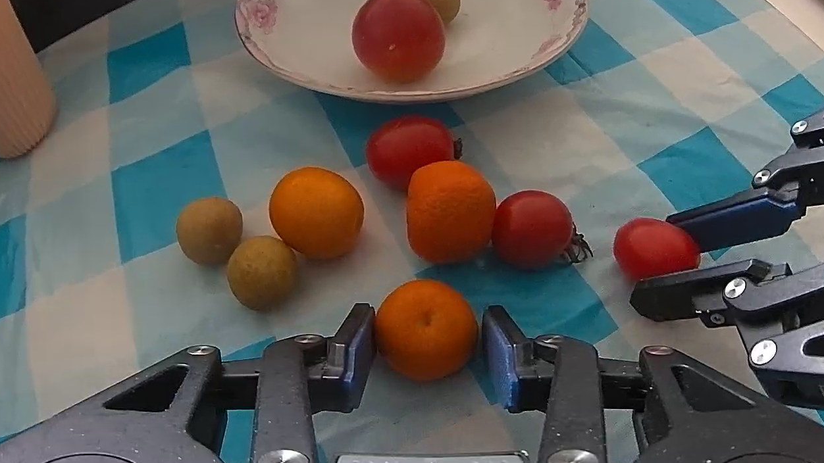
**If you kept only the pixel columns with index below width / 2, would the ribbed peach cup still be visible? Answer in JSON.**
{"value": "yes"}

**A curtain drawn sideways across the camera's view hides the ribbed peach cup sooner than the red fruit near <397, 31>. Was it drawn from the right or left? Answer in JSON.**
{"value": "left"}

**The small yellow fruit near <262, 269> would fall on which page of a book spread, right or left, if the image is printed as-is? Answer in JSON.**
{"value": "left"}

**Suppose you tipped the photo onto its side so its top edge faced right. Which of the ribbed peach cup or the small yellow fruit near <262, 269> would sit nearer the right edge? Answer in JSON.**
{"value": "the ribbed peach cup"}

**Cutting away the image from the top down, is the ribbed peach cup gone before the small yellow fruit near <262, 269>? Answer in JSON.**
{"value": "yes"}

